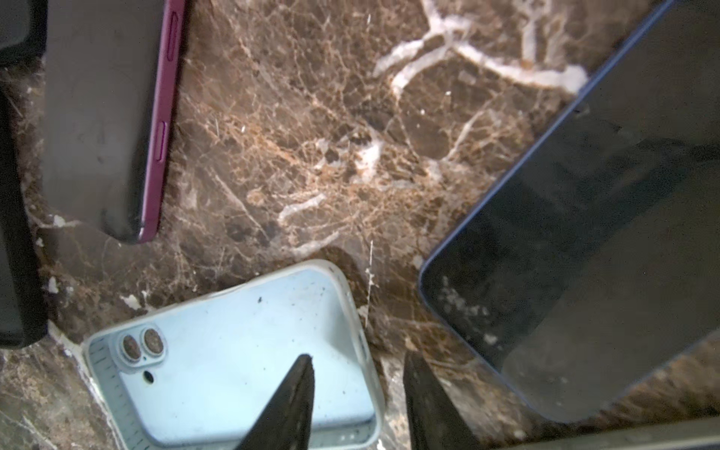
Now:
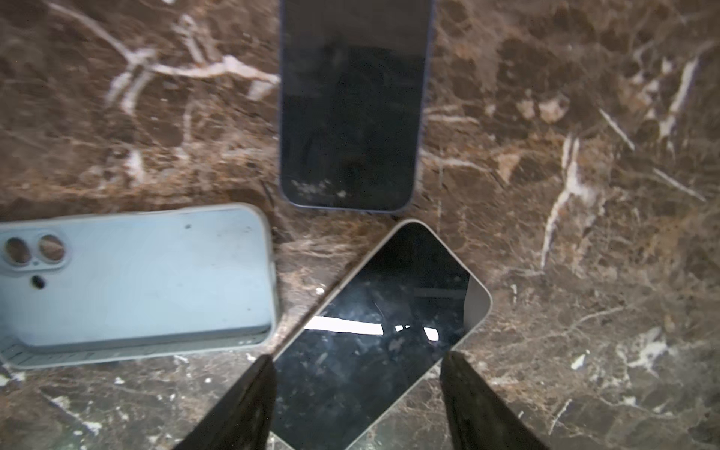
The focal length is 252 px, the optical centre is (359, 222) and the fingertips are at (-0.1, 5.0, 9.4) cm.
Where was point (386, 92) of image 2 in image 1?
out of view
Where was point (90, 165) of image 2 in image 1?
[318, 136]
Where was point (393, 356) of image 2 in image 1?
out of view
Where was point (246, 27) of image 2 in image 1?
[623, 32]
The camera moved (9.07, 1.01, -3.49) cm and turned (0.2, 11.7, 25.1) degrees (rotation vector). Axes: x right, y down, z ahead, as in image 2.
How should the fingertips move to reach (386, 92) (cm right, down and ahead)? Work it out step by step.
In image 1: out of view, so can't triangulate
Estimated depth ~ 12.3 cm
Right of the camera ~ 1.3 cm
Down from the camera ~ -6.0 cm
From the fingertips = (right, down, depth) - fingertips = (1.3, -6.0, 12.3) - (-0.1, 5.0, 9.4) = (1.4, -11.0, 2.9) cm
Between the fingers? no
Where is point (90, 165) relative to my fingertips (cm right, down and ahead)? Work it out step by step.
In image 1: (318, 136)
Lens distortion: small
Corrected for the turn = (318, 136) rotated by (-0.2, -11.7, -25.1) degrees = (228, 170)
Shift in x = 228 - 90 = 138 px
Pixels from centre = 228 - 359 = -131 px
Depth = (focal length * move right - pixels from centre * move ahead) / shift = (252 * 9.07 - (-131) * (-3.49)) / 138 = (2285.64 - 457.19) / 138 = 1828.45 / 138 = 13.2 cm
Right of the camera = (x - centre x) * depth / focal length = (90 - 359) * 13.2 / 252 = -14.1 cm
Down from the camera = (y - centre y) * depth / focal length = (165 - 222) * 13.2 / 252 = -3.0 cm
From the fingertips = (right, down, depth) - fingertips = (-14.1, -3.0, 13.2) - (-0.1, 5.0, 9.4) = (-14.0, -8.0, 3.8) cm
Between the fingers? no
